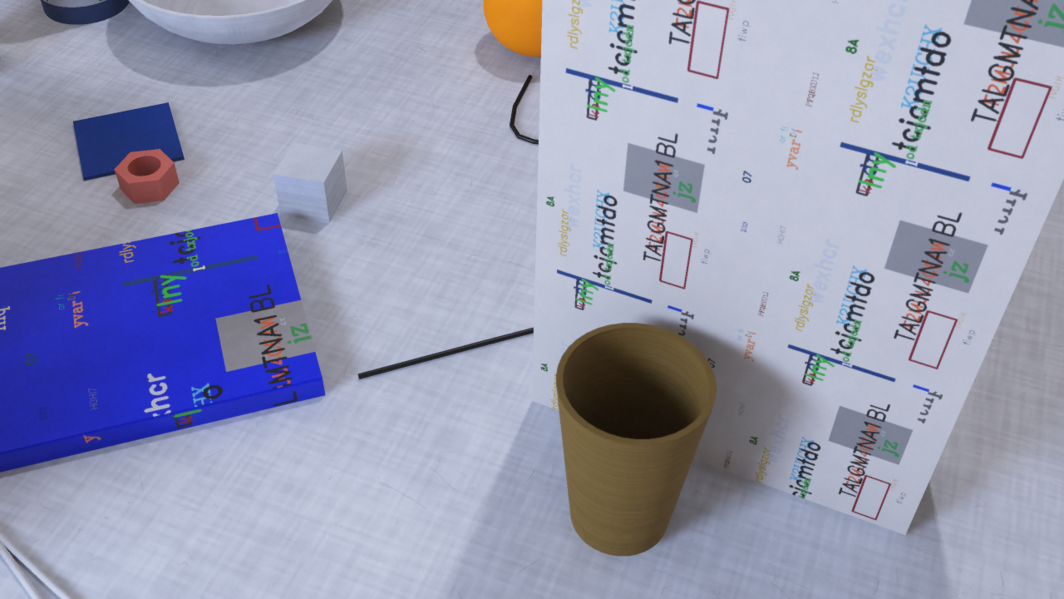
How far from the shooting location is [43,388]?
23.83 inches

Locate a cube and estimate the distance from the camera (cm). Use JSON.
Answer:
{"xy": [310, 182], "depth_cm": 70.1}

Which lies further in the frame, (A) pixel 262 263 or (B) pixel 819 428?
(A) pixel 262 263

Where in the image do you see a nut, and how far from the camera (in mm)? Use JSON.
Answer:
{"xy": [146, 175], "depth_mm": 725}

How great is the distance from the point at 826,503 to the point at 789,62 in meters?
0.250

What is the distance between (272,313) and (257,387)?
0.054 m

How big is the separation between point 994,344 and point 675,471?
0.851 ft

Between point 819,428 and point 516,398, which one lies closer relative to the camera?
point 819,428

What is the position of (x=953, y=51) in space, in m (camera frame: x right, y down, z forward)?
(0.144, -0.085, 0.392)

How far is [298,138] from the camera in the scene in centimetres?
78.2

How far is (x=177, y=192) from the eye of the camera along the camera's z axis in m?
0.740

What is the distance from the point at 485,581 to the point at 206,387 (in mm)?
184

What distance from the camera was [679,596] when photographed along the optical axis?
0.541 metres

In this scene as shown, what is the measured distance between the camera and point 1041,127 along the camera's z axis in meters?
0.397

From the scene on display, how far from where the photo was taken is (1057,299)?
0.686 meters

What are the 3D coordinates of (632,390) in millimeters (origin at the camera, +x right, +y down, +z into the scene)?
(48, 43, 548)

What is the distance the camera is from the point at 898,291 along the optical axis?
469mm

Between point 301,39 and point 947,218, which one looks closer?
point 947,218

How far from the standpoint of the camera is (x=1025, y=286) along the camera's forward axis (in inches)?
27.27
